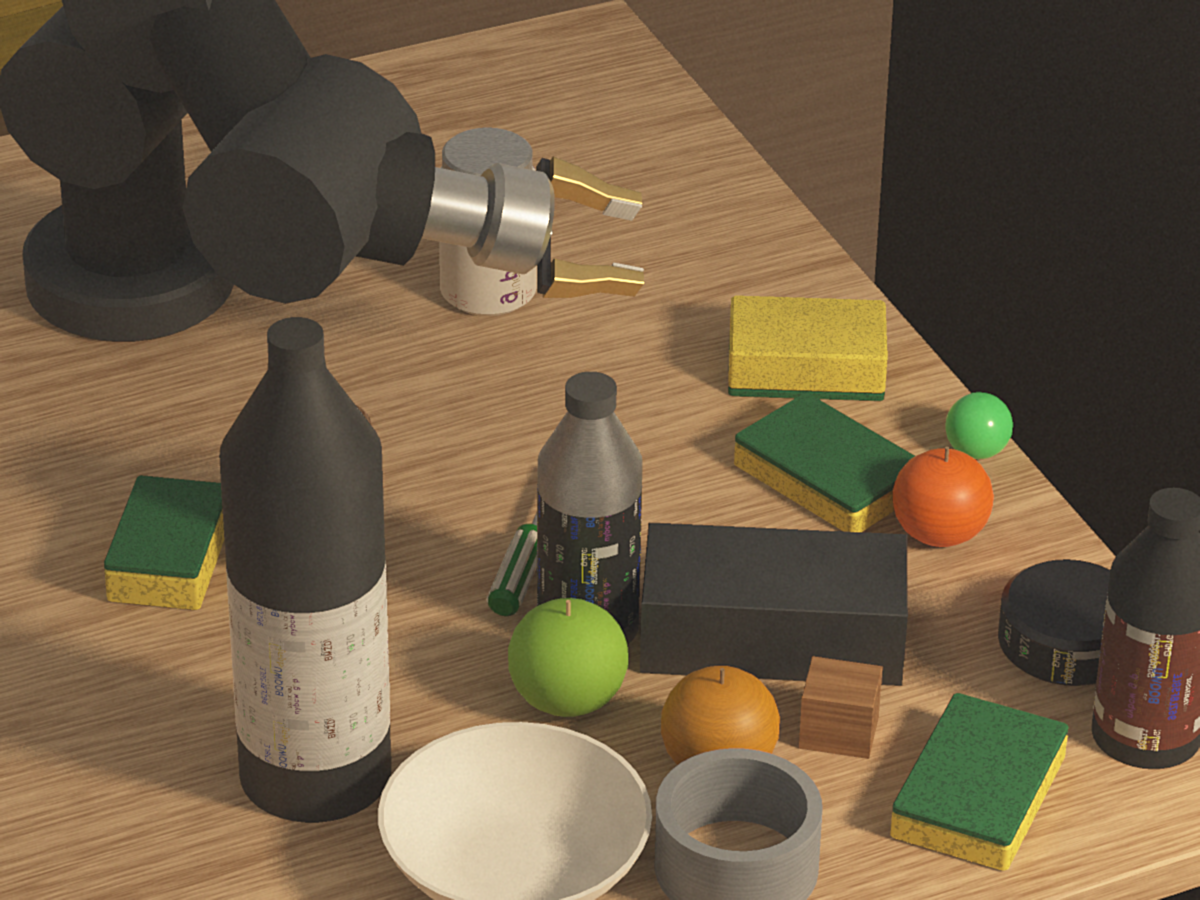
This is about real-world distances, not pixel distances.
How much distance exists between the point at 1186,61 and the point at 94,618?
0.863 m

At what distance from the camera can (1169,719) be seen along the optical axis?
2.172 meters

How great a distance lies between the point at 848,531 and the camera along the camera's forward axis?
236.1 cm

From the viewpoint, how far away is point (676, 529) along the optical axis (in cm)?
227.9

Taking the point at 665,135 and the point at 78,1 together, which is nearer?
the point at 78,1

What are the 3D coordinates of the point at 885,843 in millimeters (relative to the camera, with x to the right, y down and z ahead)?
(162, 223, 2143)

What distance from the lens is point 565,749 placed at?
2.156 m

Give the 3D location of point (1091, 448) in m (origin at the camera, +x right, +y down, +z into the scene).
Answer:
(0.375, -0.001, 2.885)

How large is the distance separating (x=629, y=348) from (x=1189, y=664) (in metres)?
0.523

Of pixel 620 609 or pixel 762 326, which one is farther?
pixel 762 326

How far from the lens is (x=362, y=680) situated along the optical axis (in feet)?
6.899

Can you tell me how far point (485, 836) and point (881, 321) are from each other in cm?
52.5

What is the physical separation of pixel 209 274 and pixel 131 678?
375mm

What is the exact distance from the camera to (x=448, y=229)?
2.327 m

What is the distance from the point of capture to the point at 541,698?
2.196 m

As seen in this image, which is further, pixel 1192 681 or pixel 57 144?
pixel 57 144

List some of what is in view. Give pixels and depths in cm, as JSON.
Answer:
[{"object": "box", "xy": [772, 600], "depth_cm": 222.6}, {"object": "sponge", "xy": [166, 543], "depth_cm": 230.1}]

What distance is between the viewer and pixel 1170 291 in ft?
8.894
